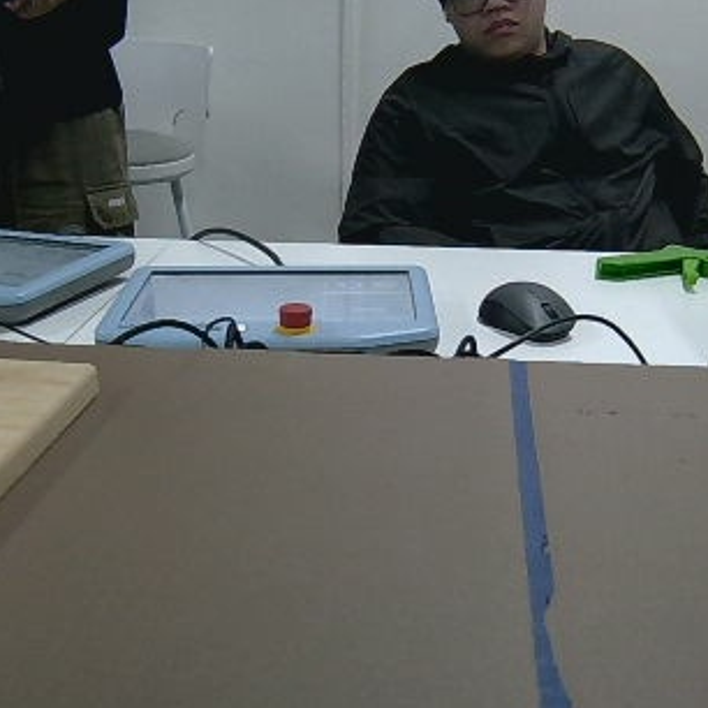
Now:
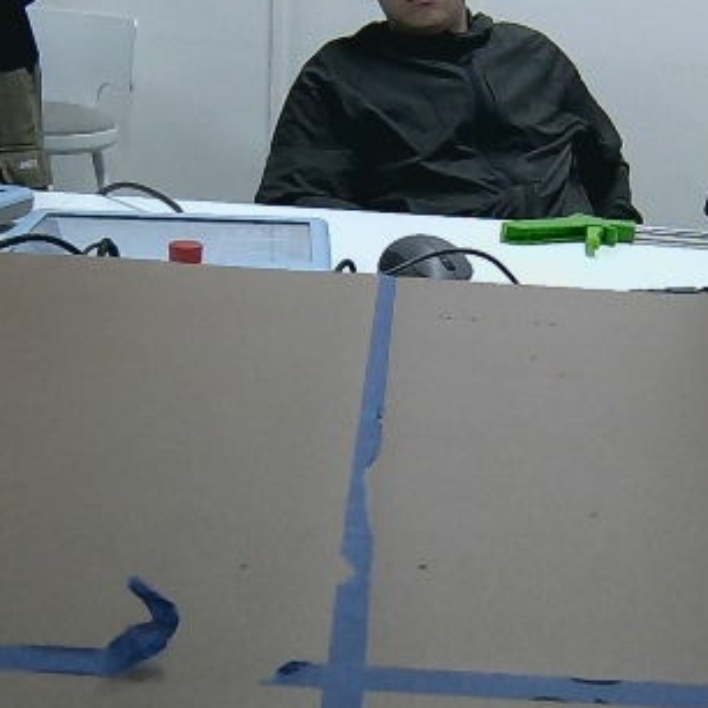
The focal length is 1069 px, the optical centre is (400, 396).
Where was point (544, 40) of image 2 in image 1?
[624, 56]
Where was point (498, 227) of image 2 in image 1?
[593, 263]
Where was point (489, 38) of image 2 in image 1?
[568, 57]
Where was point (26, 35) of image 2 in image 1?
[112, 77]
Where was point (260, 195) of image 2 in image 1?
[343, 226]
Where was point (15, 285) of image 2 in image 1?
[158, 390]
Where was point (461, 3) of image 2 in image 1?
[539, 27]
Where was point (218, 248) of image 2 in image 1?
[324, 307]
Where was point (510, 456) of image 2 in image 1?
[684, 591]
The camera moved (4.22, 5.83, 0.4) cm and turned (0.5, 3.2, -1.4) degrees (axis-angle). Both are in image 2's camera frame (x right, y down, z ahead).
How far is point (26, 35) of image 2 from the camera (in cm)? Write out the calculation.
Same point in image 1: (112, 77)
Lens distortion: small
With the camera's turn undone = (112, 77) rotated by (-0.5, -3.2, 1.4) degrees = (56, 74)
Shift in y = 74 - 35 = 39 px
Pixels from centre = 74 - 396 = -322 px
Depth = (focal length × move down - pixels from centre × move ahead) / shift = (1069 × 5.83 - (-322) × 0.4) / 39 = (6232.27 - (-128.8)) / 39 = 6361.07 / 39 = 163.1 cm
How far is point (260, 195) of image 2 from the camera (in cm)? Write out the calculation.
Same point in image 1: (343, 226)
Lens distortion: small
With the camera's turn undone = (343, 226) rotated by (-0.5, -3.2, 1.4) degrees = (287, 233)
Shift in y = 233 - 195 = 38 px
Pixels from centre = 233 - 396 = -163 px
Depth = (focal length × move down - pixels from centre × move ahead) / shift = (1069 × 5.83 - (-163) × 0.4) / 38 = (6232.27 - (-65.2)) / 38 = 6297.47 / 38 = 165.7 cm
